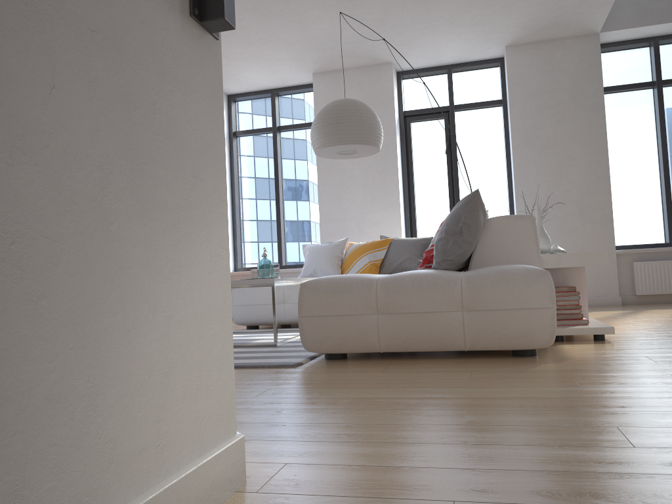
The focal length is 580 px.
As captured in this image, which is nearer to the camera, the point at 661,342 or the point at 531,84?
the point at 661,342

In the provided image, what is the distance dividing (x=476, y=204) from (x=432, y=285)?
564 millimetres

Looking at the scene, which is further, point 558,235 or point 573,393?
point 558,235

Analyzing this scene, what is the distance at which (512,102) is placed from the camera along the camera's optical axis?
6.61 metres

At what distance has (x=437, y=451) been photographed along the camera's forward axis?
52.4 inches

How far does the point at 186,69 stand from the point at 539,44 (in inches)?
251

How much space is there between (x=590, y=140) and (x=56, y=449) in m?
6.66

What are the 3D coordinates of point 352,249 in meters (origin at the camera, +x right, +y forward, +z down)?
(0.17, 5.85, -0.02)

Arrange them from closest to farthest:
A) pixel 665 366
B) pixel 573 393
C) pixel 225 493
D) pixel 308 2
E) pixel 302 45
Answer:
pixel 225 493, pixel 573 393, pixel 665 366, pixel 308 2, pixel 302 45

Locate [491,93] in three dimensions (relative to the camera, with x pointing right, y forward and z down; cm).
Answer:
(191, 712, -194)

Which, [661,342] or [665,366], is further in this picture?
[661,342]

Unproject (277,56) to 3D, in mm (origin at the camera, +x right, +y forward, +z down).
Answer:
(-662, 6632, -2225)

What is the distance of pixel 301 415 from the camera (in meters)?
1.76

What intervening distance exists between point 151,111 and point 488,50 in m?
6.51

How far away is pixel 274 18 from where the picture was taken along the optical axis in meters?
5.67

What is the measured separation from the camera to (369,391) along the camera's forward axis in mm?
2095

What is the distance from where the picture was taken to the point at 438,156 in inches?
286

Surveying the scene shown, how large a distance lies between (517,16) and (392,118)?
5.74 ft

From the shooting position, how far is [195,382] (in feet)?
3.39

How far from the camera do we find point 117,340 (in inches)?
32.4

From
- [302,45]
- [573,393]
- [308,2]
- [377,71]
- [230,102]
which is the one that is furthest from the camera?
[230,102]

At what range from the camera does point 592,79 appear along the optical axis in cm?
641

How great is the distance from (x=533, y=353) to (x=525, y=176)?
4.16 m
